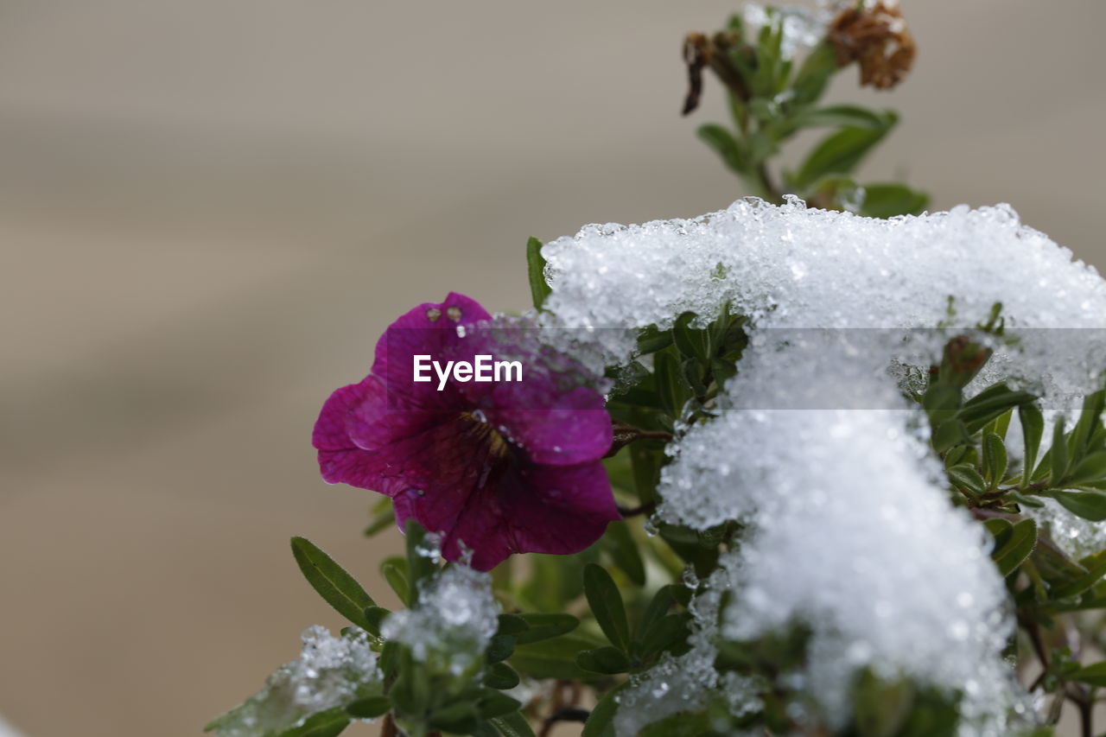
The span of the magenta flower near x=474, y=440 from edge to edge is 0.036 m.
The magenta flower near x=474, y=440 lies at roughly 0.181 m from the camera.
